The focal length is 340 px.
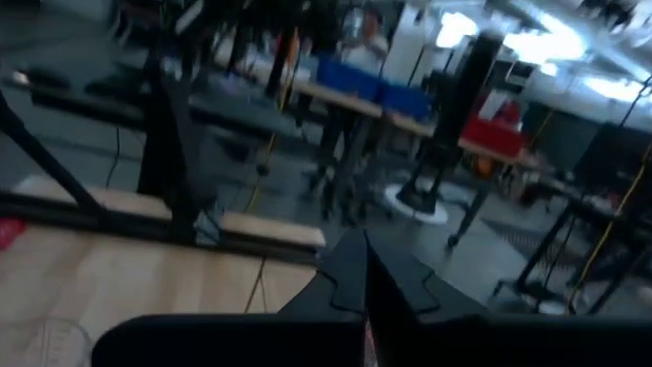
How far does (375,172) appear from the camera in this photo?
108.18 inches

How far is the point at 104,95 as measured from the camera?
3.458ft

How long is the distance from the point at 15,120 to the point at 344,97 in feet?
6.742

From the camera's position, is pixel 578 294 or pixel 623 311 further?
pixel 623 311

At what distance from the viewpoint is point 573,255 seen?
141.14 inches

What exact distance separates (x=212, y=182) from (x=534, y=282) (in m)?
2.822

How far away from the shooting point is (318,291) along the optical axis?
0.065 meters

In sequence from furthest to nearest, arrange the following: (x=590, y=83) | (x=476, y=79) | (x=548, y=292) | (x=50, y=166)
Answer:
1. (x=590, y=83)
2. (x=548, y=292)
3. (x=476, y=79)
4. (x=50, y=166)

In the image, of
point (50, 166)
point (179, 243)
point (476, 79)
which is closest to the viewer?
point (50, 166)

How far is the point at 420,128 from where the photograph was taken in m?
2.504

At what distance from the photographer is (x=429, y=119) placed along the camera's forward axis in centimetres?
265.8

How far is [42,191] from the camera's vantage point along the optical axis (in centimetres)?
76.0

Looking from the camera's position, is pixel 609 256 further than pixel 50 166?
Yes

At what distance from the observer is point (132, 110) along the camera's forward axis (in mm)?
1057

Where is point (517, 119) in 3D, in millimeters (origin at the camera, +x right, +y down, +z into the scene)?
(2872, -953, 5070)

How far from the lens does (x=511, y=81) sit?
5010 millimetres

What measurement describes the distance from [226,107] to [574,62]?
17.370ft

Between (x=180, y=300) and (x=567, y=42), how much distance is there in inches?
223.01

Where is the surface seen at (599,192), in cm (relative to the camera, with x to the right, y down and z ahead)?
(179.0, 5.9, 219.4)

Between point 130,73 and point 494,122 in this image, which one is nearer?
point 130,73

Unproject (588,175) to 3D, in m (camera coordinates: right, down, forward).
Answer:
(1.786, -0.053, 2.288)

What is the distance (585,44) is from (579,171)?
319.6cm

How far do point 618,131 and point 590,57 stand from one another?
3.230m
